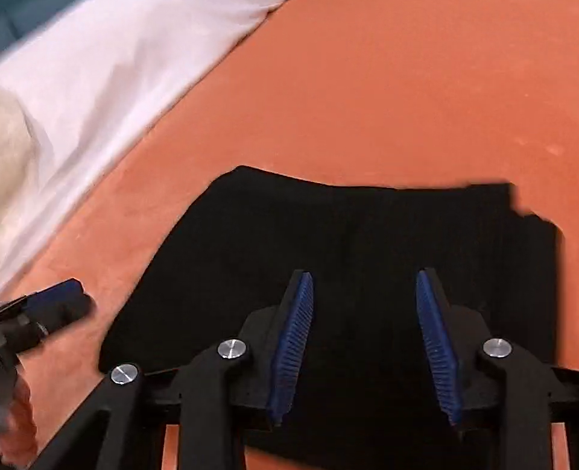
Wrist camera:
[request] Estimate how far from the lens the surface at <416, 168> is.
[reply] Its depth is about 29.6 cm.
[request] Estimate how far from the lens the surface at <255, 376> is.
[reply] Its depth is about 8.5 cm.
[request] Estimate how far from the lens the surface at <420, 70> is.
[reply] Its depth is about 41.0 cm.
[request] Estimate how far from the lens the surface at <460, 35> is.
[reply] Its depth is about 43.9 cm.
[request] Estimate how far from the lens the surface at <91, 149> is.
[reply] Its depth is about 72.5 cm.
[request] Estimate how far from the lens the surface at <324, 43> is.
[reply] Its depth is about 65.3 cm.
